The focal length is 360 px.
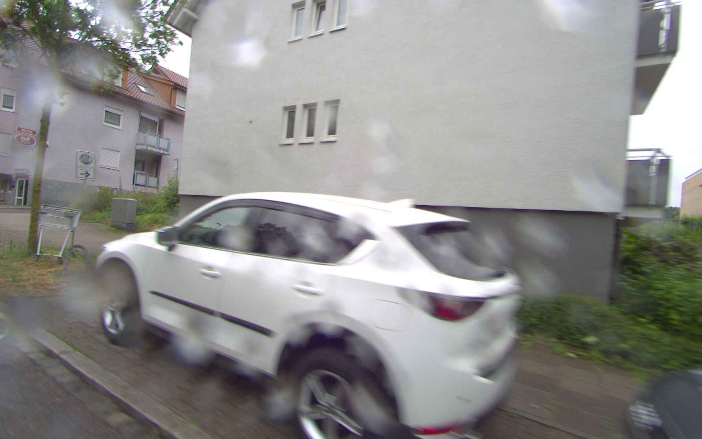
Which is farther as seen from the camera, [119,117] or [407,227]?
[119,117]

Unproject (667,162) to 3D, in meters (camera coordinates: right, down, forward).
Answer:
(5.49, -1.13, 6.31)

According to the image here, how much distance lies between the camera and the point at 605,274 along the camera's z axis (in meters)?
6.02

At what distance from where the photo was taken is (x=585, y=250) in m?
6.16

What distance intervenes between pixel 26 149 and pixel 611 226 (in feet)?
92.5

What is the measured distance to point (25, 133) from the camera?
68.9 ft

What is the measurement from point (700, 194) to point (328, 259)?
54.5 meters

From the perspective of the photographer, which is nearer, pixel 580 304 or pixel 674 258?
pixel 580 304

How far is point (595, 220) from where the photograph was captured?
613 cm

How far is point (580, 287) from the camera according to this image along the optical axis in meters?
6.19

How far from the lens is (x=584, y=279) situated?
617 centimetres

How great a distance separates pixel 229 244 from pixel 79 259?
5841mm

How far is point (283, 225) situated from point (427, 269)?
115cm

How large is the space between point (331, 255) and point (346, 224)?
0.23m

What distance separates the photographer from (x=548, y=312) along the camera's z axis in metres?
5.32

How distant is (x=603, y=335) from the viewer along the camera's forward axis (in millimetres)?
4925

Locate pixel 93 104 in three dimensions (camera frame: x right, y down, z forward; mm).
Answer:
(-17112, -7923, 23816)

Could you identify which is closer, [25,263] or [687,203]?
[25,263]

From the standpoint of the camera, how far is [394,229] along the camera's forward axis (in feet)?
7.60

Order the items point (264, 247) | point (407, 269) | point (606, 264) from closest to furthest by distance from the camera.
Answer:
point (407, 269) → point (264, 247) → point (606, 264)

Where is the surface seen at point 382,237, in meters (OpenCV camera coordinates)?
(0.19, 0.05, 2.28)

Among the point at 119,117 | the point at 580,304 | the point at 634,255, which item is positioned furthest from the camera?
the point at 119,117

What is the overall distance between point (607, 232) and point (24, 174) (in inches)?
1157
